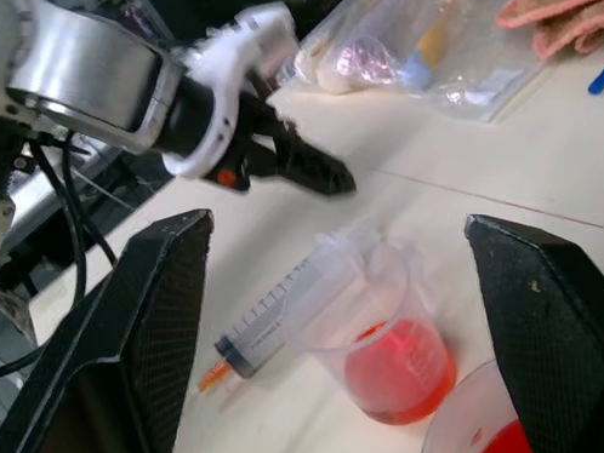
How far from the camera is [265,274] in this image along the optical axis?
1.487 ft

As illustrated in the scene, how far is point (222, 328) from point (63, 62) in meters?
0.271

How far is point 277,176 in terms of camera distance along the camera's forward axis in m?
0.282

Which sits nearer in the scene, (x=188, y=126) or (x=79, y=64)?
(x=79, y=64)

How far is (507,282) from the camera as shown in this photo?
0.084 m

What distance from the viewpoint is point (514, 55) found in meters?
0.506

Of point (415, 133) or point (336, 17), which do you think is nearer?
point (415, 133)

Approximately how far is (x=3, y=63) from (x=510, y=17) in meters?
0.492

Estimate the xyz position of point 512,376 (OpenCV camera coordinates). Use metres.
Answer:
(0.036, 0.026, 0.084)

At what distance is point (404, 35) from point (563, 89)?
22.6 centimetres

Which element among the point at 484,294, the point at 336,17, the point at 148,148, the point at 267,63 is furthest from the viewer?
the point at 336,17

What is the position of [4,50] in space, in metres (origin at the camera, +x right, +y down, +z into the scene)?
(-0.138, -0.082, 0.216)

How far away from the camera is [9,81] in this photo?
0.222m

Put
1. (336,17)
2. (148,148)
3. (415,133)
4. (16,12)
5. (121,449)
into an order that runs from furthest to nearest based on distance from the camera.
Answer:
(336,17) > (415,133) > (148,148) > (16,12) > (121,449)

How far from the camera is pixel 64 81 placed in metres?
0.223

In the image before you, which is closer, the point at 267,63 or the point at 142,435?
the point at 142,435

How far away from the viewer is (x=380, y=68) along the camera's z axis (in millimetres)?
581

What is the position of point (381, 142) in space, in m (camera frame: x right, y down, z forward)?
(0.088, -0.092, 0.524)

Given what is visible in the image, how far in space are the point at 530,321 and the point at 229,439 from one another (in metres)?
0.311

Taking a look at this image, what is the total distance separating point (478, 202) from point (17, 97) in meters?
0.326

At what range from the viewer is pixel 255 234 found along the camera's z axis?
510 mm

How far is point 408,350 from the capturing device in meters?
0.252

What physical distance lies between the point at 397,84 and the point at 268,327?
13.59 inches
